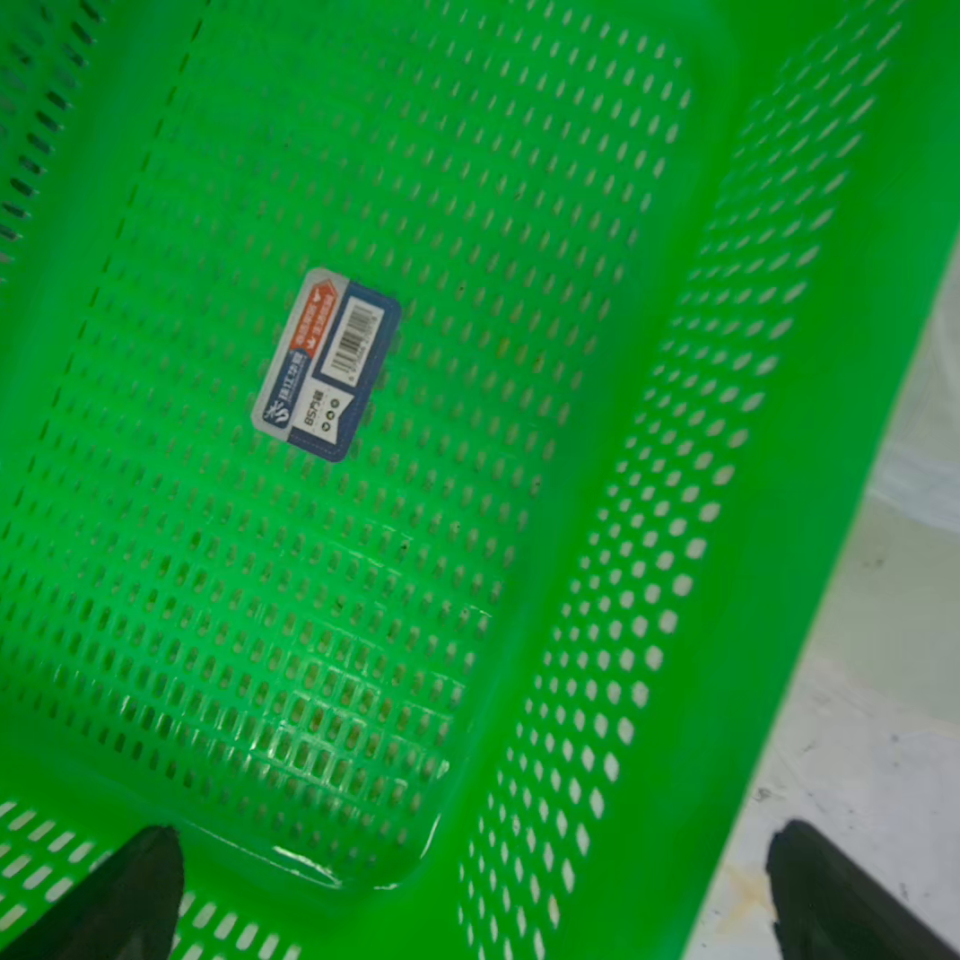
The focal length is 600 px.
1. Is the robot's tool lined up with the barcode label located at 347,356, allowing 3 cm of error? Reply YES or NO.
NO
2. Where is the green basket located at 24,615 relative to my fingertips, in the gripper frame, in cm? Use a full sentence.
In the gripper frame, the offset from the fingertips to the green basket located at 24,615 is 15.6 cm left, 3.5 cm down and 11.5 cm forward.
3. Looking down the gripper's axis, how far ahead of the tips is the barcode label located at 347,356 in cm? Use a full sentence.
Ignoring sideways offset, the barcode label located at 347,356 is ahead of the fingertips along the gripper's pointing direction by 14.3 cm.
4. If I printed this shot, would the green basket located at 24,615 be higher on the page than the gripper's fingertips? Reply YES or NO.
YES.
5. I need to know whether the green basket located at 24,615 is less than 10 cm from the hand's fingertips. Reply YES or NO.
NO
